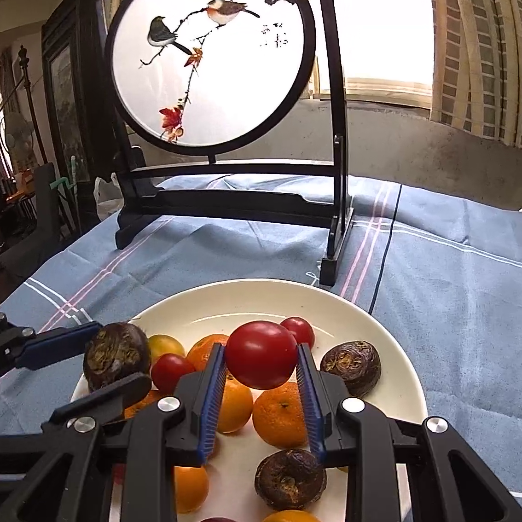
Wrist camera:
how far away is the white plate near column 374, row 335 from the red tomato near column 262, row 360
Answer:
Around 126 mm.
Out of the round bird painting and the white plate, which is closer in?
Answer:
The white plate.
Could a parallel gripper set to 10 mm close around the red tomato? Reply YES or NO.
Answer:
NO.
